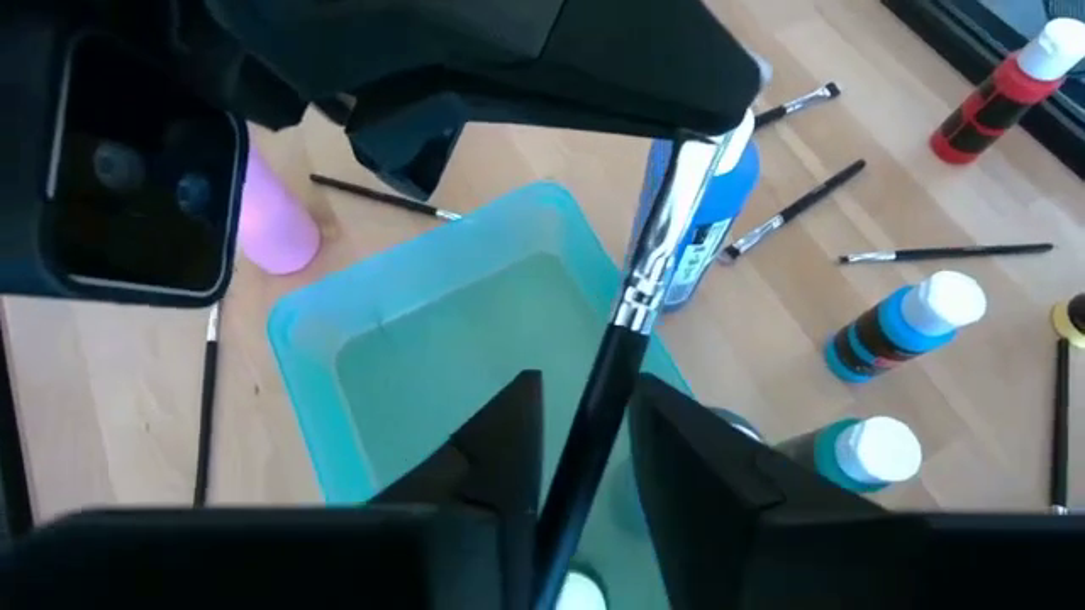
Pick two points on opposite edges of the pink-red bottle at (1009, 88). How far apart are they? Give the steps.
True size ≈ 3.1 cm
Edges: (994, 71), (1028, 109)
Apparent size = sqrt((1028 - 994)^2 + (109 - 71)^2) = 51 px
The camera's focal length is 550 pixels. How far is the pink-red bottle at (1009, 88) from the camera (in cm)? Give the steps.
Distance = focal length * true size / apparent size = 550 * 3.1 / 51 = 33.4 cm
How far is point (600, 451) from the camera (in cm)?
9.8
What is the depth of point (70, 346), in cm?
36.9
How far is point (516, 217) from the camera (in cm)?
33.0
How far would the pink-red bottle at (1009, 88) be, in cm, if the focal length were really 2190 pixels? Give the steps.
Distance = focal length * true size / apparent size = 2190 * 3.1 / 51 = 133.1 cm
